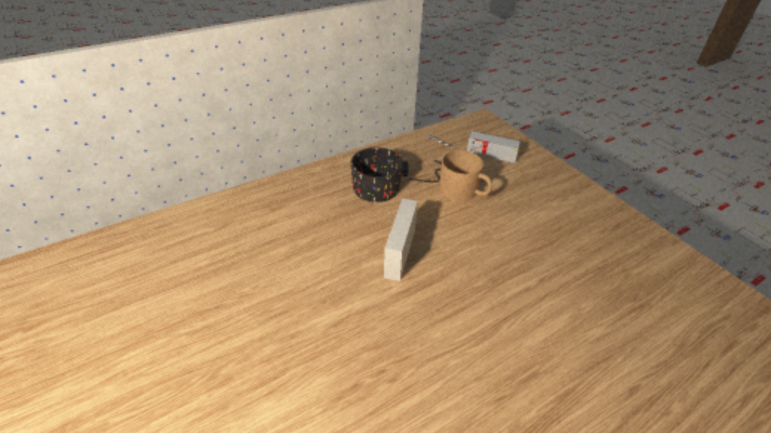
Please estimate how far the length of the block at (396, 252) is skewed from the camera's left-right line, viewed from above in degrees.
76
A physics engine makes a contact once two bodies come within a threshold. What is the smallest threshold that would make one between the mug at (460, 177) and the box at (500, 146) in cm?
10.8
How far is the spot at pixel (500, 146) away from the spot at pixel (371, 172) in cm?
31.7
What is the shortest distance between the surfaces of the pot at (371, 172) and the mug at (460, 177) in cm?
8.4
